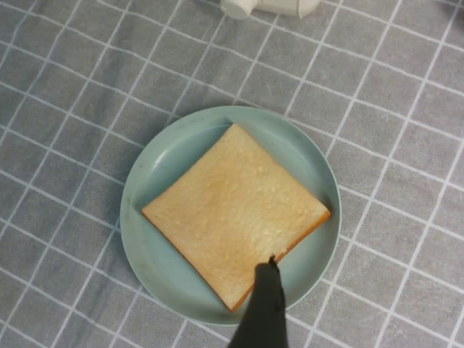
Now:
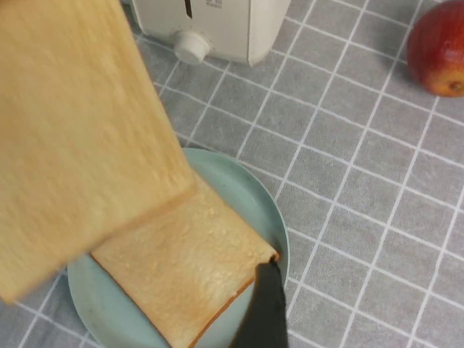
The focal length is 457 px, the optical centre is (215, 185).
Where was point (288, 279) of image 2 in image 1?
[340, 237]
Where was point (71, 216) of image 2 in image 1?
moved
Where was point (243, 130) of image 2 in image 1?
[292, 86]
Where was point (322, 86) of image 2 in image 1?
[376, 37]
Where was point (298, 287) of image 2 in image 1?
[350, 245]
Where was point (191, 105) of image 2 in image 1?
[237, 63]
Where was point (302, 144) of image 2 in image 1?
[354, 99]
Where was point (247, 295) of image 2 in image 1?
[298, 252]
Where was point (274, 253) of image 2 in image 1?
[325, 210]
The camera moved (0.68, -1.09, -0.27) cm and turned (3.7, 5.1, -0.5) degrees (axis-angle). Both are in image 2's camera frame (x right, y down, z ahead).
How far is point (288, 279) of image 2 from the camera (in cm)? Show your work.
In image 1: (340, 237)
Lens distortion: small
Without the rotation = (340, 237) rotated by (-3.7, -5.1, 0.5) degrees = (298, 267)
Parallax in y = 267 - 279 = -12 px
Pixels from centre = 267 - 185 = 82 px
Depth = (focal length · move down - pixels from centre · move ahead) / parallax = (457 · (-1.09) - 82 · (-0.27)) / (-12) = (-498.13 - (-22.14)) / (-12) = -475.99 / (-12) = 39.7 cm
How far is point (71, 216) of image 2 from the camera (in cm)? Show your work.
In image 1: it moved, so can't triangulate
Estimated depth ≈ 23.9 cm
